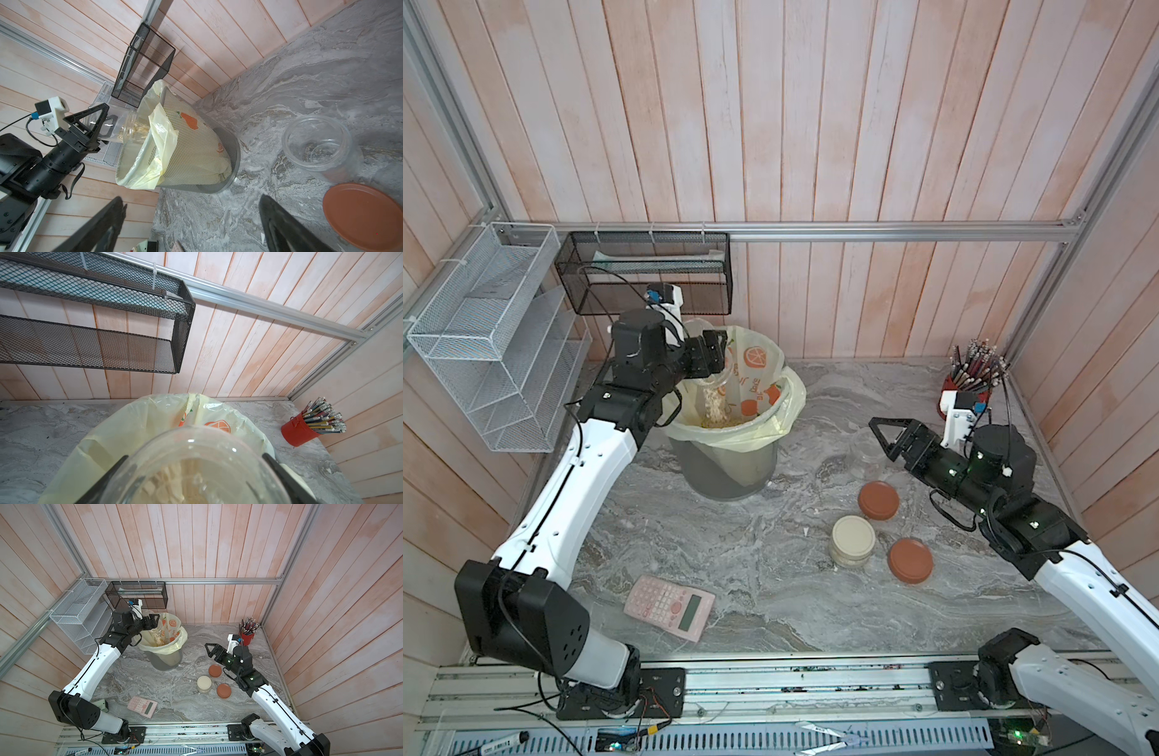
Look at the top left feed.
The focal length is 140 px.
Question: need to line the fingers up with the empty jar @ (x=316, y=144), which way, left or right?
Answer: right

